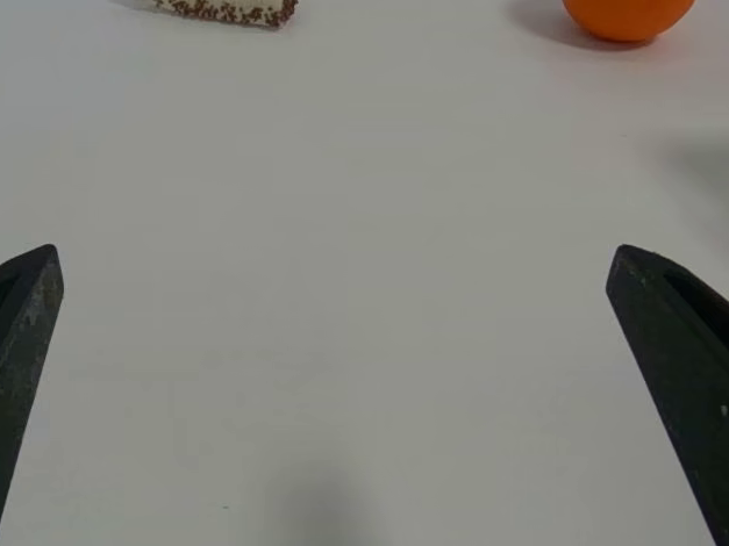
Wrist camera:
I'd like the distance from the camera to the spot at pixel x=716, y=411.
0.099 m
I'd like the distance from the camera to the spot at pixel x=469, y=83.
0.392 m
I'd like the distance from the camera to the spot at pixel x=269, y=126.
0.348 m
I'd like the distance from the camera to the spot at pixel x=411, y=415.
0.223 m
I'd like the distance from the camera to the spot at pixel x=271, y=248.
0.279 m
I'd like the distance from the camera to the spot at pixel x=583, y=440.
0.222 m
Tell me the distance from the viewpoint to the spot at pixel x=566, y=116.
0.371 m
